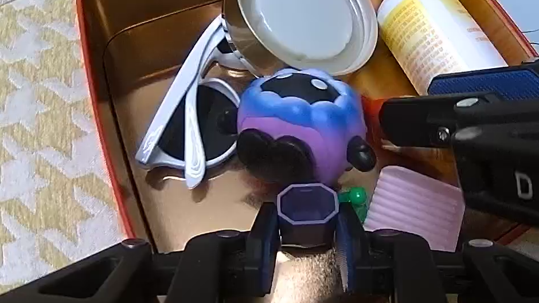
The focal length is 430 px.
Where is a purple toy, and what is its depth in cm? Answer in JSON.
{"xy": [302, 128], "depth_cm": 15.0}
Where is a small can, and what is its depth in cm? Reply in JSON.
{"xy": [429, 32], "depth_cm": 19.2}
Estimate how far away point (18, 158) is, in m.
0.188
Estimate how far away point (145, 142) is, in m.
0.171
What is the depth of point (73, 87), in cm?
21.2
